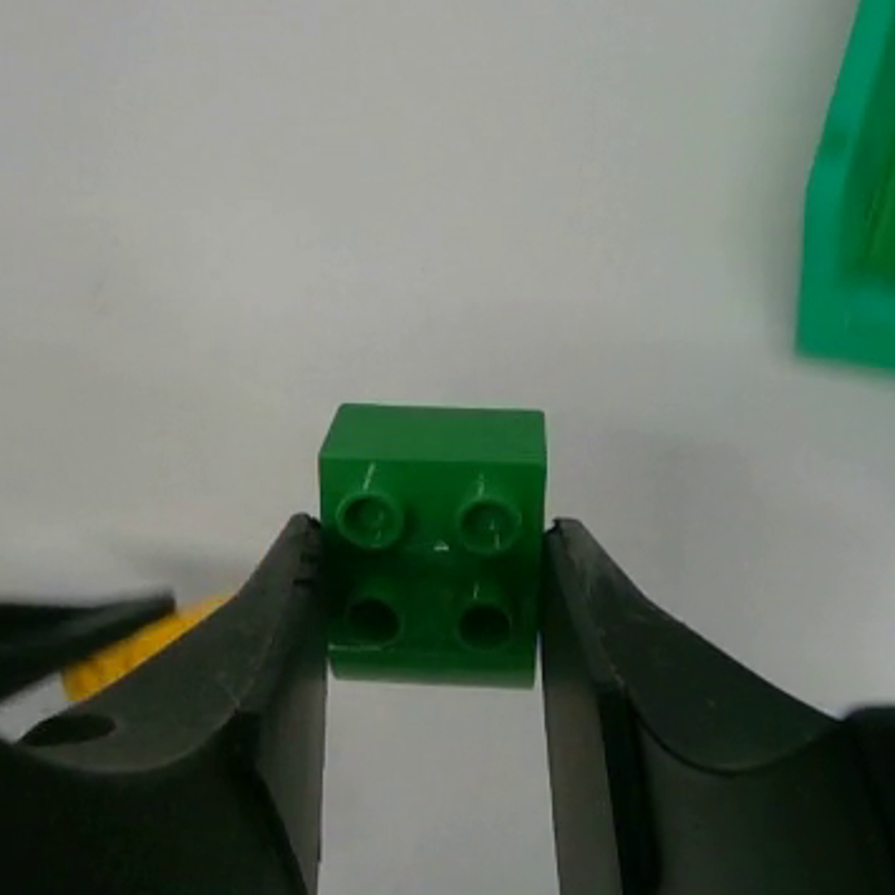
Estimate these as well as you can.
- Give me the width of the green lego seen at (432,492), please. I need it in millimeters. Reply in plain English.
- A grasp on the green lego seen at (432,492) requires a jaw opening of about 29 mm.
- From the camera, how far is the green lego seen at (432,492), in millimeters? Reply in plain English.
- Relative to the camera, the green lego seen at (432,492) sits at a depth of 133 mm.
